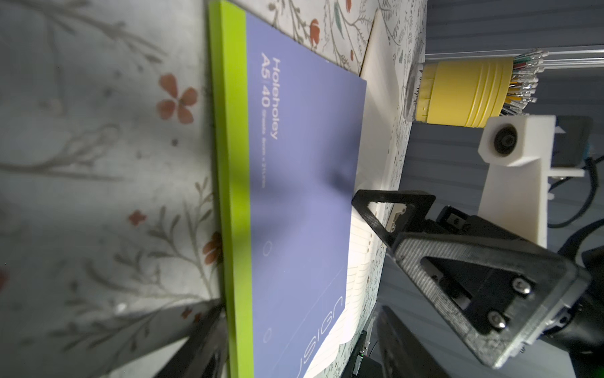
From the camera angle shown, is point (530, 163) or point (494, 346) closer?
point (494, 346)

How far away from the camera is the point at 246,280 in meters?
0.097

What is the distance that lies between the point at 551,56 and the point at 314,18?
0.839 metres

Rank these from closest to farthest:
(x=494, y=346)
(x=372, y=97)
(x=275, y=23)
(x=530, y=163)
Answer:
1. (x=275, y=23)
2. (x=494, y=346)
3. (x=530, y=163)
4. (x=372, y=97)

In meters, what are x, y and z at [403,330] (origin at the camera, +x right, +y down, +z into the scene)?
(0.035, 0.046, 0.078)

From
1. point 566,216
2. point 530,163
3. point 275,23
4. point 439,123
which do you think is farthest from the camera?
point 566,216

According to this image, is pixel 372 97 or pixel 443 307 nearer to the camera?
pixel 443 307

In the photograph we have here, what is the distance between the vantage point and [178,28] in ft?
0.197

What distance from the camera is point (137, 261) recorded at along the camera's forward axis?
62 mm

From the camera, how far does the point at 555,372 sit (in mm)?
565

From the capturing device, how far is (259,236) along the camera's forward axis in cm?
10.0

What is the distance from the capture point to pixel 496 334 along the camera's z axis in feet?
0.369

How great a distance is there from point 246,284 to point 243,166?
0.048 m

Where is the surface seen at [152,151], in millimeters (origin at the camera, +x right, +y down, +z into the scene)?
(-40, -9, 60)

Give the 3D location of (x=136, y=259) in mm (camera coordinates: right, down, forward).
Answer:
(-45, 18, 61)

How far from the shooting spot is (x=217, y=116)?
0.073 m

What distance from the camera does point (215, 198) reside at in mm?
81

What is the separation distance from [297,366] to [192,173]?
0.167 m

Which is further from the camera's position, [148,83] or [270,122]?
[270,122]

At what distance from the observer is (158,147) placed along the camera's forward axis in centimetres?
6.1

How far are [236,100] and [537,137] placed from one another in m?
0.177

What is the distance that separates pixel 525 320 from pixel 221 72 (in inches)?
6.47

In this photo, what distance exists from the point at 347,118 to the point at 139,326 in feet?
0.511
